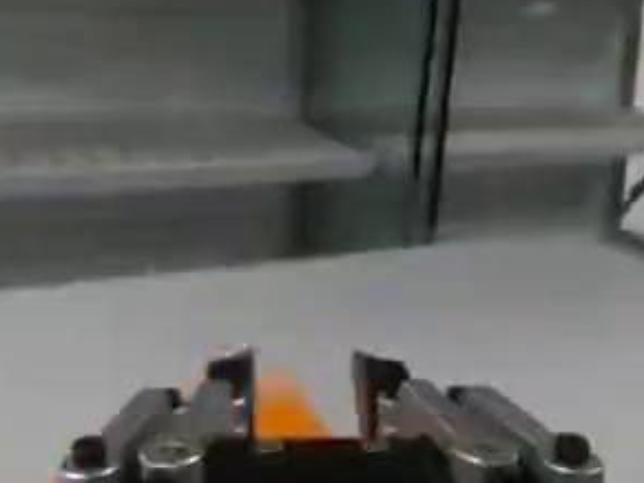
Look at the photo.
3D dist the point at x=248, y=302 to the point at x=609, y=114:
5 ft.
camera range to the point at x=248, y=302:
2 ft.
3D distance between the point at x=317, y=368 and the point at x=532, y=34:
4 ft.
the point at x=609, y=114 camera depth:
6 ft.
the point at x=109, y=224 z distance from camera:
5 ft.
